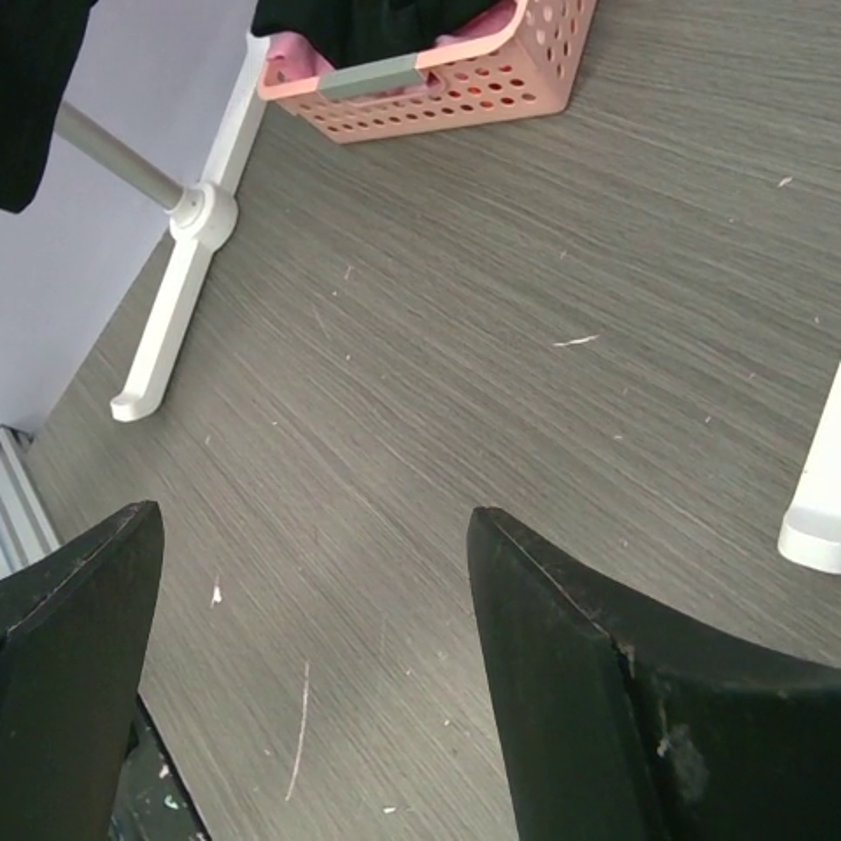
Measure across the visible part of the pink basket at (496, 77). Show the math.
Physical span ≈ 21.0 cm
Opposite edges: (261, 97), (580, 50)
Apparent span = √((580 − 261)² + (97 − 50)²) = 322 px
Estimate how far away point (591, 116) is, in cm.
45.1
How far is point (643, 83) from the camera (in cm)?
43.4
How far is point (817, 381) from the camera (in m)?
0.335
